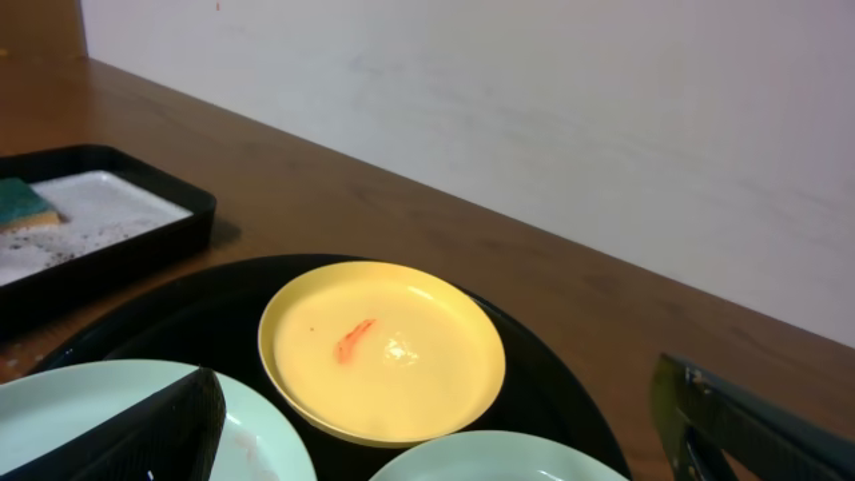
Prompt: Imagine arms parked at each side of the frame. Which arm, left or right, would need to stretch less to reach the sponge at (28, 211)?
[a] right
[b] left
Response: [b] left

Prompt: Which side edge of the image is the sponge close to, right or left?
[a] right
[b] left
Response: [b] left

